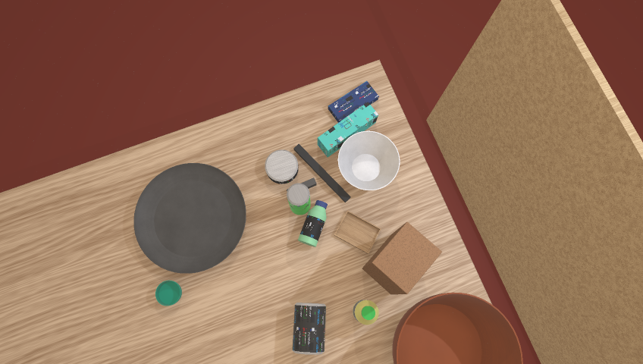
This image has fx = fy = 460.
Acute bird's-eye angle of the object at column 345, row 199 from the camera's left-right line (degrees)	47
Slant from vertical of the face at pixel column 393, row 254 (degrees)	90
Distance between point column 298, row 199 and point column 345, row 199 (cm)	16.7
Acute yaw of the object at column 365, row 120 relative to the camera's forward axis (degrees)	51
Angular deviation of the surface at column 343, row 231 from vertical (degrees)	89
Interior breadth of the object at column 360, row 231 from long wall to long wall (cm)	6.6
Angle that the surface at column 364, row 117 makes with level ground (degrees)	0
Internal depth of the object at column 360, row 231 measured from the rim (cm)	0.9
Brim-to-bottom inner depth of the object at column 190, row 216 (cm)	2.4
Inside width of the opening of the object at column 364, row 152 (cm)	14.9
